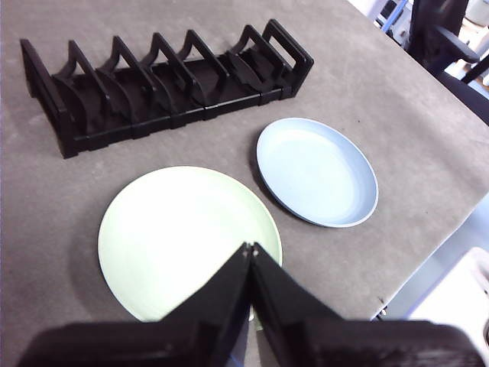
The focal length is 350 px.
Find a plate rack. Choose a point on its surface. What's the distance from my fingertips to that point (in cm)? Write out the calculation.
Where the fingertips would meet: at (250, 254), depth ≈ 13.3 cm
Plate rack: at (164, 77), depth ≈ 52.4 cm
Ahead = object depth - fingertip depth = 52.4 - 13.3 = 39.1 cm
Right of the fingertips ≈ -12.9 cm
Down from the fingertips ≈ -18.7 cm
Distance = √(ahead² + right² + down²) = √(39.1² + (-12.9)² + (-18.7)²) = 45.2 cm
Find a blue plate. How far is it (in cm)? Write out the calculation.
Pixel: (318, 172)
Opposite edges: (260, 133), (372, 213)
Apparent size = √((372 - 260)² + (213 - 133)²) = 138 px
True size ≈ 20.2 cm
Depth = focal length · true size / apparent size = 350 · 20.2 / 138 = 51.2 cm
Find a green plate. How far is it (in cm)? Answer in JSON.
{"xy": [188, 238], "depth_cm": 40.1}
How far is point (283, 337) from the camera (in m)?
0.072
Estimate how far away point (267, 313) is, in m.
0.088
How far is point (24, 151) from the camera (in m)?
0.399
